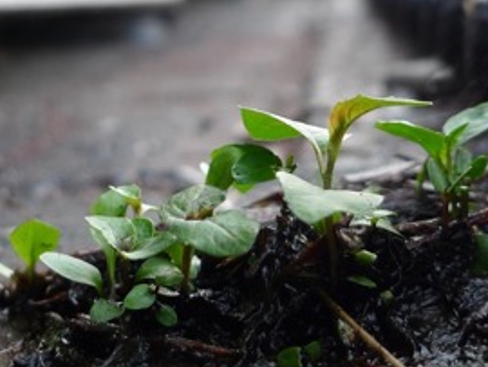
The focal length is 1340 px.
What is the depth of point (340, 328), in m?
0.276
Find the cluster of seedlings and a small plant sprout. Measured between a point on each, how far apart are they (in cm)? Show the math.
Cluster of seedlings: pixel (259, 239), depth ≈ 29.1 cm
Small plant sprout: pixel (154, 248), depth ≈ 28.6 cm
Difference in the image plane ≈ 2.2 cm
Depth difference = 29.1 - 28.6 = 0.5 cm
Distance = √(difference in the image plane² + depth difference²) = √(2.2² + 0.5²) = 2.3 cm
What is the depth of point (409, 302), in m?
0.287
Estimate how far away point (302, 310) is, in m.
0.281
